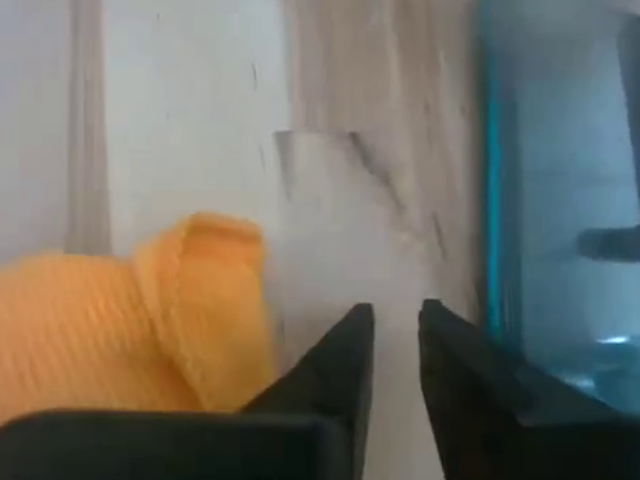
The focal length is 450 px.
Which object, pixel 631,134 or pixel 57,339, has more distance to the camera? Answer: Pixel 631,134.
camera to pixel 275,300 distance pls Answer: Approx. 12 cm.
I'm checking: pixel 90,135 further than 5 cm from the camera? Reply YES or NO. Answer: YES.
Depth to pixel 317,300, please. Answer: Approx. 13 cm.
